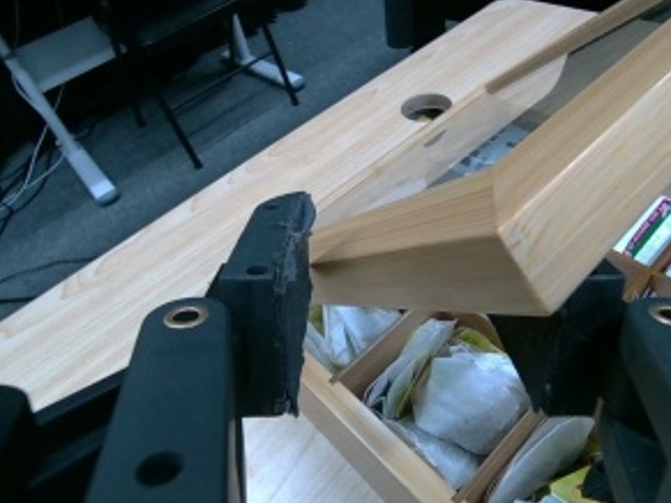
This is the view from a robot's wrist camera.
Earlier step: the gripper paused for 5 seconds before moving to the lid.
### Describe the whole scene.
A black gripper is at a wooden lid with a clear panel, above an open wooden box divided into compartments of small packets. The box is on a light wood table with a round hole in its top. Behind it are a dark carpet, metal furniture legs and some cables.

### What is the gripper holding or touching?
The black jaws are around the corner of a wooden frame with a clear panel, which is the lid of a box.

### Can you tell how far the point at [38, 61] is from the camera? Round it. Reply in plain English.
Maybe 1.67 m.

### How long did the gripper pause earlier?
It paused for 5 seconds.

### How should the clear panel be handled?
Move it gently and avoid pressing on or knocking the see-through part, since it could crack or scratch.

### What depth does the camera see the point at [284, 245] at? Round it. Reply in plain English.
0.09 m or so.

